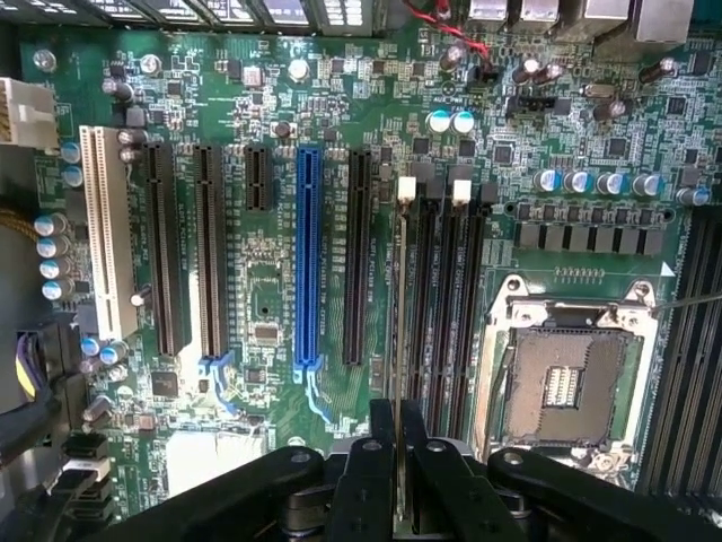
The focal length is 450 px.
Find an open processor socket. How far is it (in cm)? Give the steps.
Location: (564, 384)
Opposite edges: (482, 360), (646, 384)
Size in the image = sqrt((646 - 482)^2 + (384 - 360)^2) = 166 px
True size: about 7.7 cm
Distance = focal length * true size / size in the image = 450 * 7.7 / 166 = 20.9 cm
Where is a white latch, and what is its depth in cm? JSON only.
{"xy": [407, 189], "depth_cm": 16.5}
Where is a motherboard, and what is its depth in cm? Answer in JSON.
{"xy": [271, 305], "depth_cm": 19.6}
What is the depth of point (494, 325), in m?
0.193
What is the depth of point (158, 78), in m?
0.175
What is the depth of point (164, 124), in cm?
17.9
